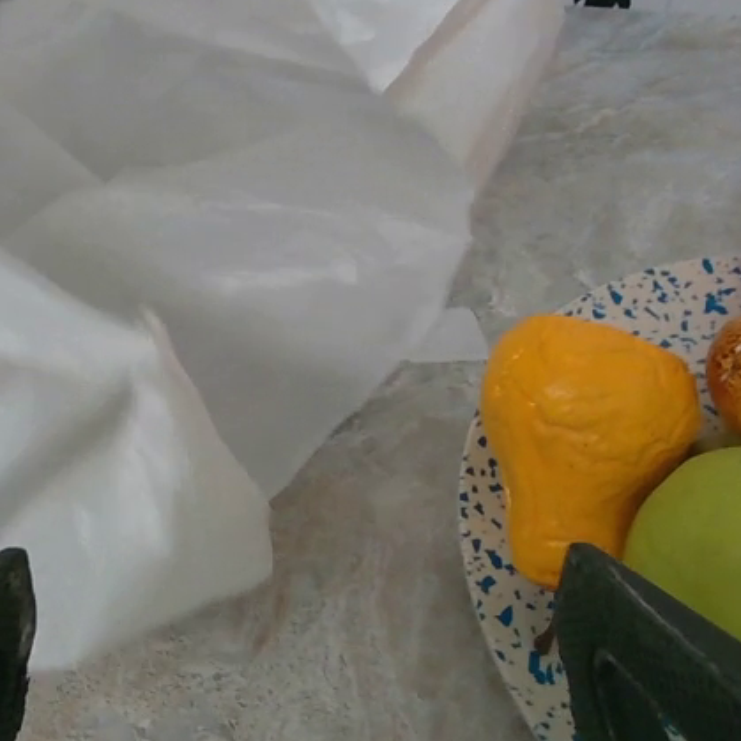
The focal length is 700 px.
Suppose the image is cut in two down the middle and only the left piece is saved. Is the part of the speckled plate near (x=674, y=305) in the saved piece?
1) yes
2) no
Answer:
2
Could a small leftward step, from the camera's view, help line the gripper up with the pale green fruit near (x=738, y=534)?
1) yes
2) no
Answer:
2
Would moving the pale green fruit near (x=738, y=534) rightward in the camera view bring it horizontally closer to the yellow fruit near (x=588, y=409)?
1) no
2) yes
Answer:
1
